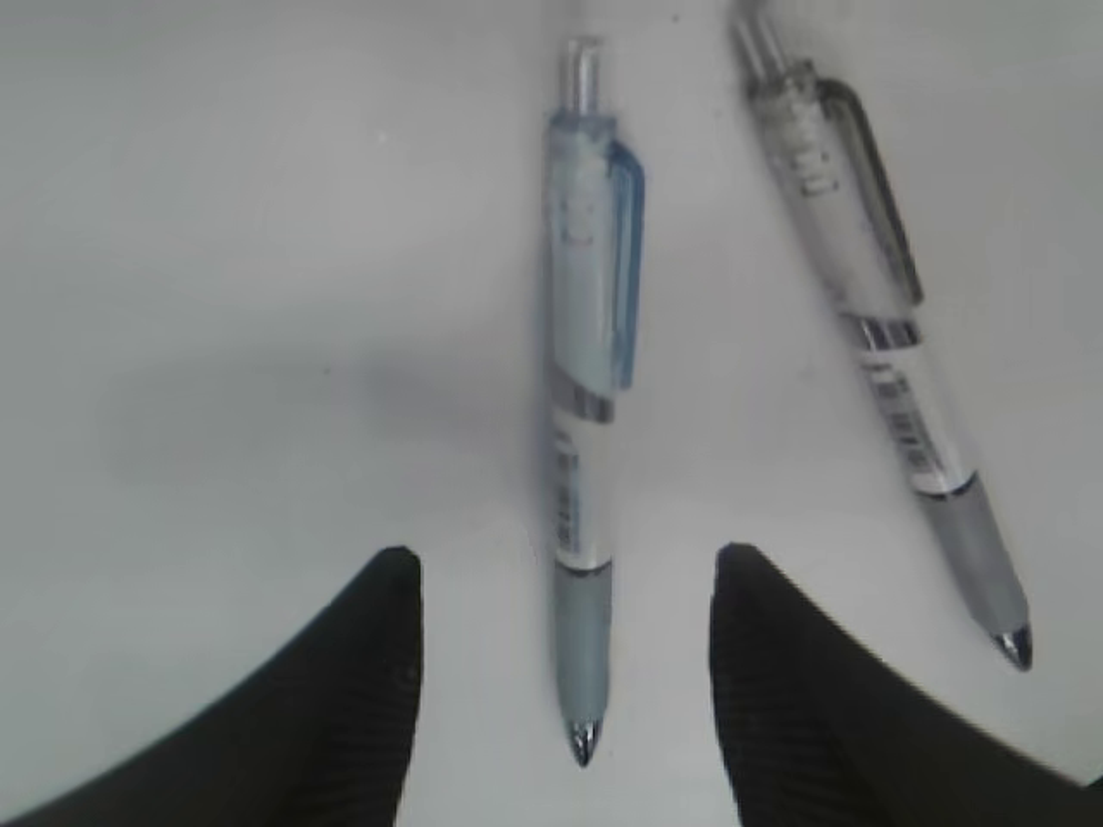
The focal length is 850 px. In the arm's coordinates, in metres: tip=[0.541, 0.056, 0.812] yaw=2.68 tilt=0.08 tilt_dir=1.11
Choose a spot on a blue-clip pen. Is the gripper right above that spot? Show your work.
Blue-clip pen: pixel (583, 388)
Spot straight below the gripper: (566, 465)
Error right in the image ≈ 0.004 m
Error up in the image ≈ 0.015 m
Image right, in the arm's axes = (cos(yaw), sin(yaw)) = (cos(2.68), sin(2.68)) = (-0.895, 0.445)
Image up, in the arm's axes = (-sin(yaw), cos(yaw)) = (-0.445, -0.895)
Move = error right * image right + error up * image up = 0.004 * (-0.895, 0.445) + 0.015 * (-0.445, -0.895) = (-0.010, -0.012) m
New position = tip + move = (0.541, 0.056) + (-0.010, -0.012) = (0.531, 0.044) m
Length of the move = sqrt((-0.010)^2 + (-0.012)^2) = 0.016 m
Lined up (within 0.02 m)? 0.016 < 0.02, so yes
